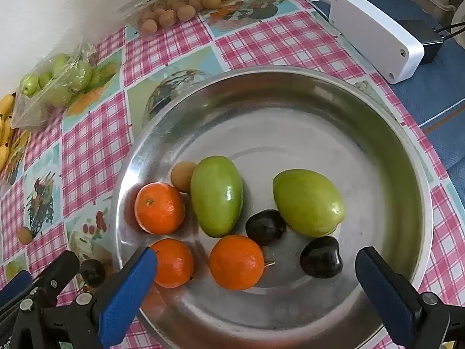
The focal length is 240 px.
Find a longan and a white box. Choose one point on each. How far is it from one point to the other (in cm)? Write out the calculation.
Longan: pixel (182, 175), depth ≈ 17.2 cm
White box: pixel (375, 33), depth ≈ 16.9 cm
Gap in the image plane ≈ 21.7 cm
Depth gap = 17.2 - 16.9 = 0.3 cm
Distance = √(gap in the image plane² + depth gap²) = √(21.7² + 0.3²) = 21.7 cm
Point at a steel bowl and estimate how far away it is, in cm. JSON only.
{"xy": [294, 132], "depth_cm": 18.6}
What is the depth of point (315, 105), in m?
0.180
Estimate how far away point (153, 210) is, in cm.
15.4
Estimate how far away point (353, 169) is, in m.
0.170
